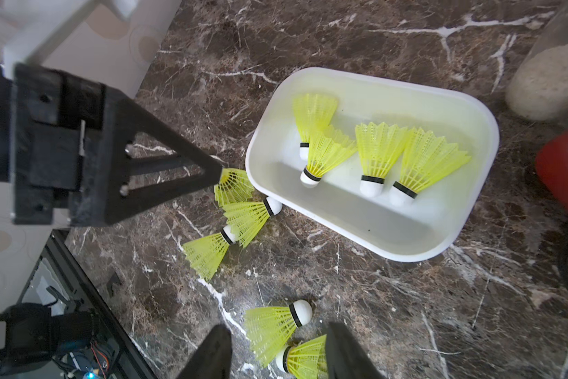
Q: Which lateral direction in the image, right or left, should the neighbour shuttlecock at (315, 107) be shifted to align with the gripper?
A. right
B. left
A: B.
Q: To get to the neon yellow shuttlecock at (271, 324), what vertical direction in the photo does the neighbour shuttlecock at (315, 107) need to move in?
A. down
B. up
A: A.
